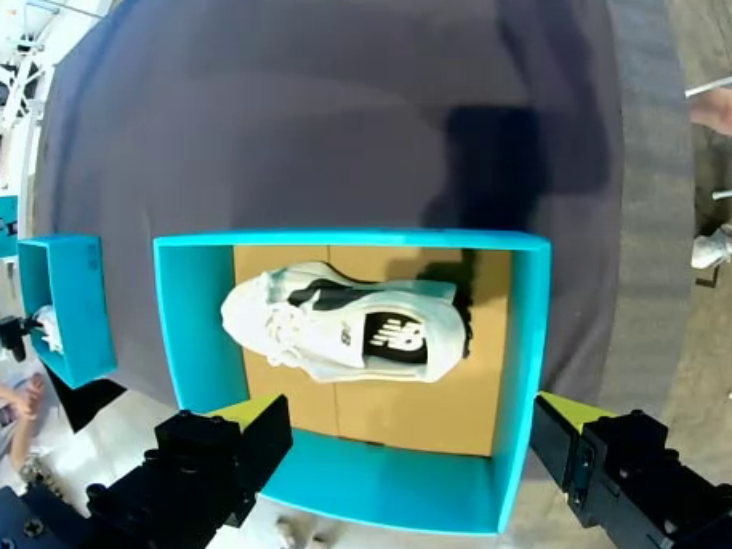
- If I'm looking through this camera, how far away is the spot at pixel column 457, row 308? A rough figure will do.
- around 347 mm
- What's the camera depth reading for the spot at pixel column 529, row 471? A rough figure will do.
- around 366 mm
- Of the white shoe at column 343, row 327 and the spot at pixel column 293, row 447, which lies nearer to the camera?
- the white shoe at column 343, row 327
- Depth estimate for the spot at pixel column 313, row 192, please. A rough figure will do.
- around 398 mm
